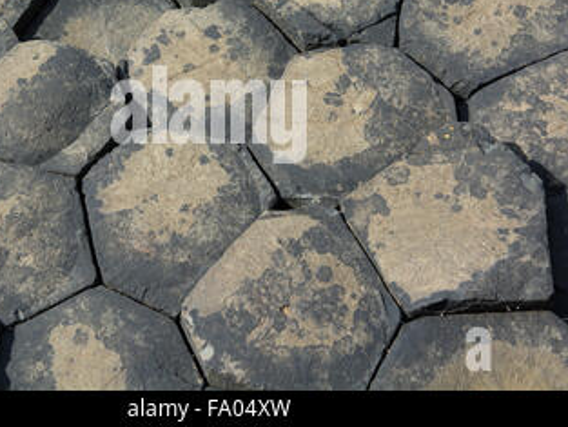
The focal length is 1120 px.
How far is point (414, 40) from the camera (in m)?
2.671
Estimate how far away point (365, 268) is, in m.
2.361
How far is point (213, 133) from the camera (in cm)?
255.7
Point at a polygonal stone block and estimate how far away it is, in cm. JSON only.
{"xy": [291, 307], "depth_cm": 230.6}
